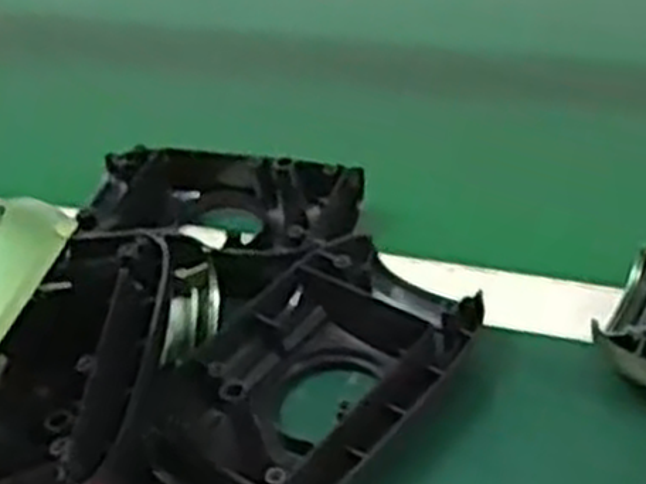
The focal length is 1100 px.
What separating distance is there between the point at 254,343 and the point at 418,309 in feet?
0.27

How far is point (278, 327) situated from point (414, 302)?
6.8 cm

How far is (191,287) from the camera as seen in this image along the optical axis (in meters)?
0.55

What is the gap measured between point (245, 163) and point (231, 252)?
0.286 feet

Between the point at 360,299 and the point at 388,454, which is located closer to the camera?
the point at 388,454

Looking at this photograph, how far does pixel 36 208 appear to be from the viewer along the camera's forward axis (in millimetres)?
471

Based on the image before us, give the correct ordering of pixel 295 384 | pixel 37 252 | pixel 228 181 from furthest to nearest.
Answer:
1. pixel 228 181
2. pixel 295 384
3. pixel 37 252

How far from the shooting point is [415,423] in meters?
0.49

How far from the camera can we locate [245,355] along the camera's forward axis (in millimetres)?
513

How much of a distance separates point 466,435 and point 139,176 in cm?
24.7

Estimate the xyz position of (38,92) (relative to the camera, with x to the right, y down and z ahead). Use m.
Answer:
(-0.244, -0.128, 0.972)

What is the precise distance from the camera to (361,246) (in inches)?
21.31

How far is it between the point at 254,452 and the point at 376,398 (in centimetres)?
5.6

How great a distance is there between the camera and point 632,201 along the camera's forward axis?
108.8 centimetres

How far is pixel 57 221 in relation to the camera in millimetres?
473

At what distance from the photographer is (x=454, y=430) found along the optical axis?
0.49m

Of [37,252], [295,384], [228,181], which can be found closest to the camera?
[37,252]

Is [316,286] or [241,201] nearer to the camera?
[316,286]

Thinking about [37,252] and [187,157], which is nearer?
[37,252]

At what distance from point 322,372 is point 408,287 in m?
0.06

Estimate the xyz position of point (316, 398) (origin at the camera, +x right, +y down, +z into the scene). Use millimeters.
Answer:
(-3, 73, 515)

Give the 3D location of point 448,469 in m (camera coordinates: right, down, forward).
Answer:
(0.054, 0.099, 0.474)

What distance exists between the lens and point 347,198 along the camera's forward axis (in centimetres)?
59.4
